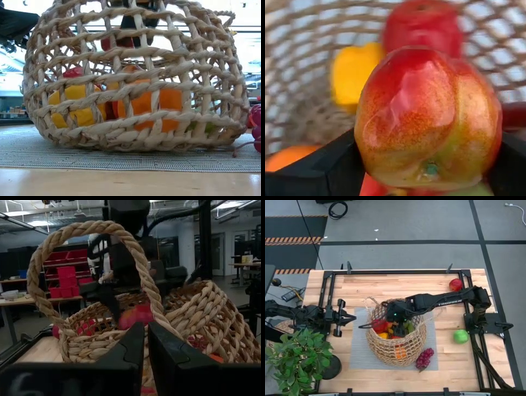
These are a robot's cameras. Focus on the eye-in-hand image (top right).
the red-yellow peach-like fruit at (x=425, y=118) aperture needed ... 5.7 centimetres
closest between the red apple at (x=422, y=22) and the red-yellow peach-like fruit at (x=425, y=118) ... the red-yellow peach-like fruit
